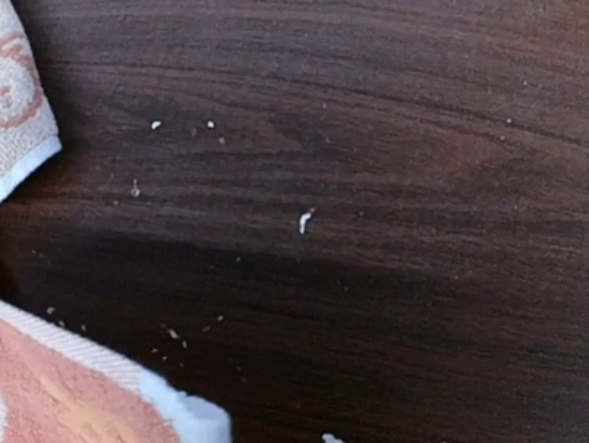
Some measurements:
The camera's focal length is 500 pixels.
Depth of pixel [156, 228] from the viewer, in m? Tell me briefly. The estimated depth of pixel [156, 228] from the camera is 0.165 metres.
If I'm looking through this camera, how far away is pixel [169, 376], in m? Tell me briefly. Seen from the camera, pixel [169, 376] lies at a depth of 0.152 metres.
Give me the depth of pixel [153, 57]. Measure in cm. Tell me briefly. Looking through the camera, pixel [153, 57] is about 18.3 centimetres away.
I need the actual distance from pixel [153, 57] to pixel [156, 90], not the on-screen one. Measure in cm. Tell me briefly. A straight line from pixel [153, 57] to pixel [156, 90] would be 1.6 centimetres long.
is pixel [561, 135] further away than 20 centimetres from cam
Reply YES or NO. NO
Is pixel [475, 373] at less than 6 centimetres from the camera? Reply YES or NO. NO
